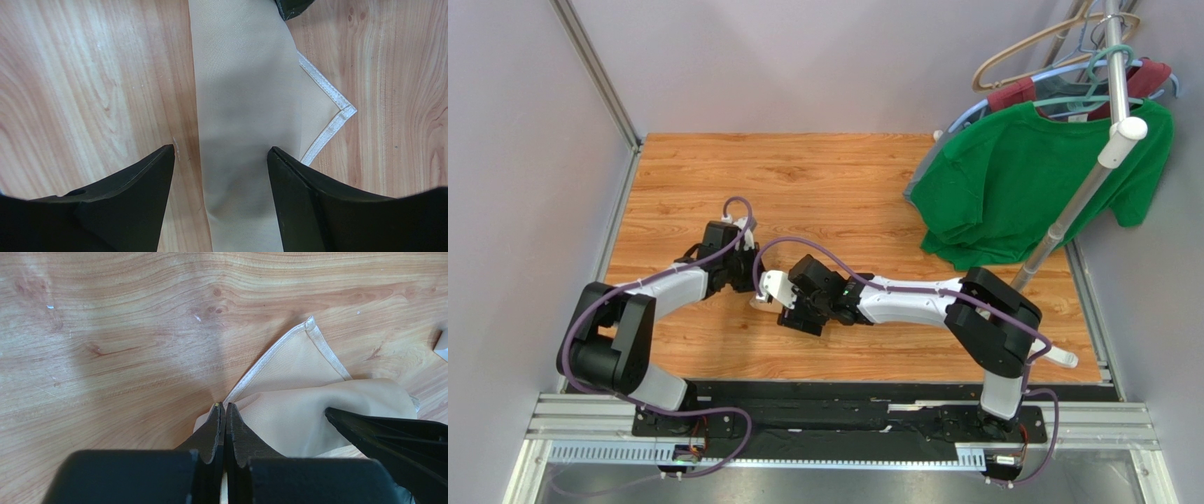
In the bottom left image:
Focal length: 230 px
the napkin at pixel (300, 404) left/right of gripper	Right
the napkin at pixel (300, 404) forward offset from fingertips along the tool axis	0.022 metres
